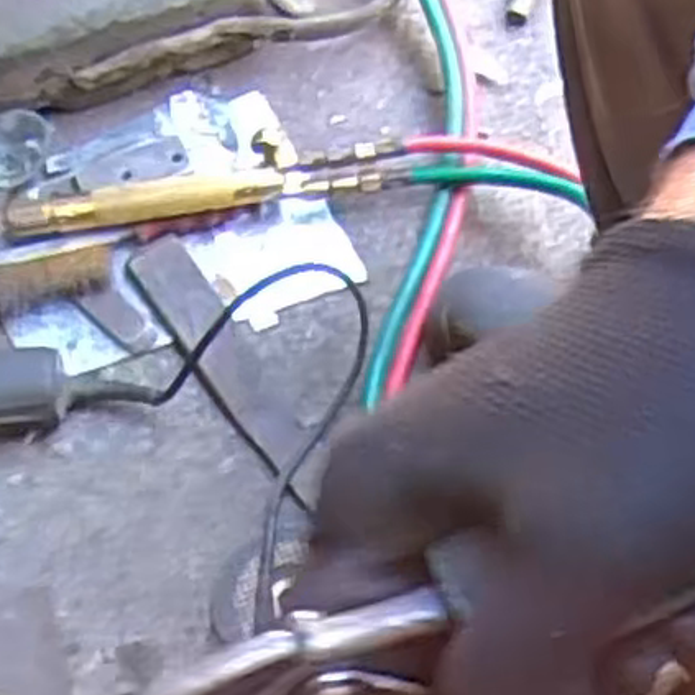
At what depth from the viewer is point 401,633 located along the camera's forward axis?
0.773 ft

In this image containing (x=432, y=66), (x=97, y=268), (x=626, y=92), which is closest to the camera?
(x=626, y=92)

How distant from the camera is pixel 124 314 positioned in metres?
0.80

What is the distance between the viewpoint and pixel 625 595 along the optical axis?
0.694ft

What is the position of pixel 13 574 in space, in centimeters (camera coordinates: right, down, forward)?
(-21.5, 14.5, 74.0)

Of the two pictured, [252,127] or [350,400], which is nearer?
[350,400]

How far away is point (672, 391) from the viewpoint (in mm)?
221

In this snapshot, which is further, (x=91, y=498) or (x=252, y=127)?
(x=252, y=127)

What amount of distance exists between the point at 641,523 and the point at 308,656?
0.07 meters

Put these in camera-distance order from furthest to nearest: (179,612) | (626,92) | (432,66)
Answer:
(432,66)
(179,612)
(626,92)

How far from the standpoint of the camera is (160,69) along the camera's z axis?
0.85m

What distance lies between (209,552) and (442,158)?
1.095 ft

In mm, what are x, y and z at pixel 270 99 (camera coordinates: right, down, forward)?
(-63, -206, 885)

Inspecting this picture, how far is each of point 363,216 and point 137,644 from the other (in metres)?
0.35

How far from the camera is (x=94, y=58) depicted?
2.662 feet

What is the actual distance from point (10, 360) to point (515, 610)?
58.7 cm

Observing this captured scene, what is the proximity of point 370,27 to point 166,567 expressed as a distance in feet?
1.54

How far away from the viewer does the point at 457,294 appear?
0.75 m

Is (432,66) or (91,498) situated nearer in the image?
(91,498)

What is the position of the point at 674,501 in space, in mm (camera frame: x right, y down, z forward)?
(64, 30, 211)

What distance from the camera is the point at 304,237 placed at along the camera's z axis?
0.86 metres

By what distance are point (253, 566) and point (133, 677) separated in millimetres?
99

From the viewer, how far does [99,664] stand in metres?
0.72
